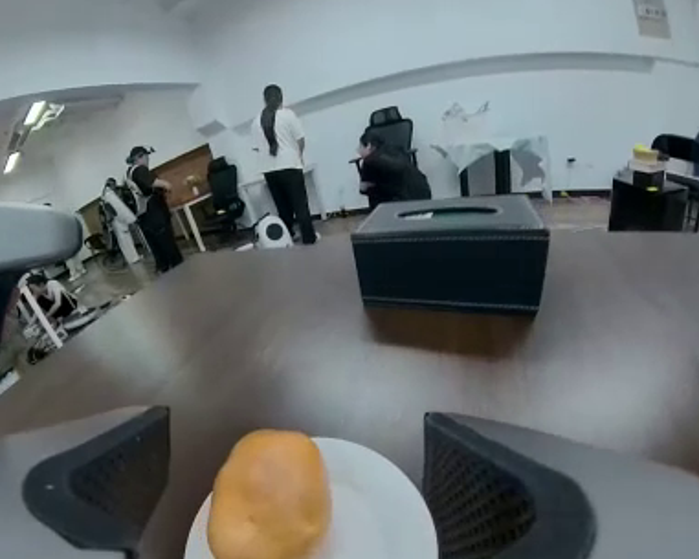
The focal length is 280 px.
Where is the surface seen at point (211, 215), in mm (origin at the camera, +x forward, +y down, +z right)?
(3718, -971, -2014)

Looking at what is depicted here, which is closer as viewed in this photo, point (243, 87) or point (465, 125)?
point (465, 125)

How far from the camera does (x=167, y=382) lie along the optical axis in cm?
29.0

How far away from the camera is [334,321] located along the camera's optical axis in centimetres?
34.8

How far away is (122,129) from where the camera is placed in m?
3.658

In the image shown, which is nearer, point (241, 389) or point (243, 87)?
point (241, 389)

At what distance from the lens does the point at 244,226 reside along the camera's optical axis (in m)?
3.883

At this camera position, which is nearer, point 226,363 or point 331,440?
point 331,440

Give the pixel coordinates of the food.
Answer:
[266,501]

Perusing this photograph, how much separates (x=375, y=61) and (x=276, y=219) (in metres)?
2.062

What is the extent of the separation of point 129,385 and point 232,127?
13.111 ft

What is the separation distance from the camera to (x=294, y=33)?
2570mm

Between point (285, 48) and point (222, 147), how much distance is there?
1608 millimetres

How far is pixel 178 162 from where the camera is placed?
376.6 centimetres

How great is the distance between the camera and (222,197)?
3544 millimetres

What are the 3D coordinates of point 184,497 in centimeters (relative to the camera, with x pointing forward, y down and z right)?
(16.3, 17.9, -12.4)

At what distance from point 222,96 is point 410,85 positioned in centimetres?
243.3

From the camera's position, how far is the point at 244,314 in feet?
1.338
